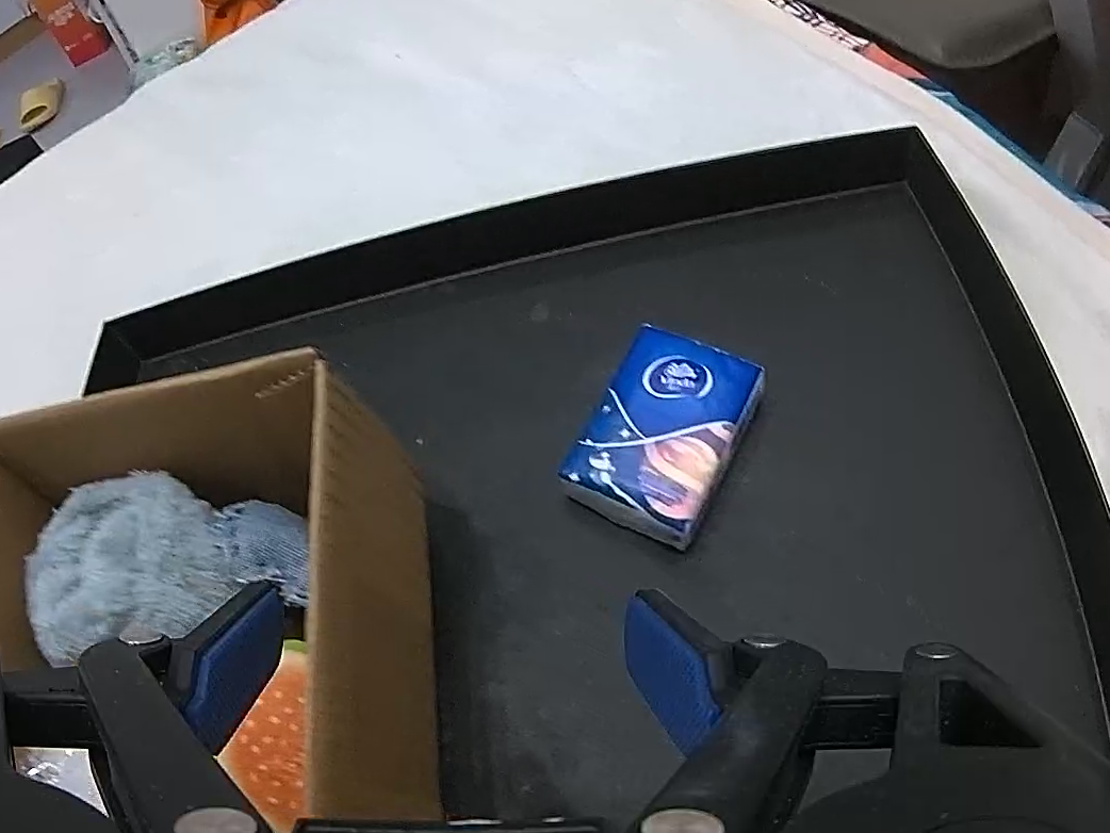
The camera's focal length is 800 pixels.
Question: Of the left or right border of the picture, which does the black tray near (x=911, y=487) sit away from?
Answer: Left

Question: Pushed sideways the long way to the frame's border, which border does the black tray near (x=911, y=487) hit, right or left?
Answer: Left

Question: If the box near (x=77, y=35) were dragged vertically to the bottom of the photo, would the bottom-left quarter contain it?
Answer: Yes

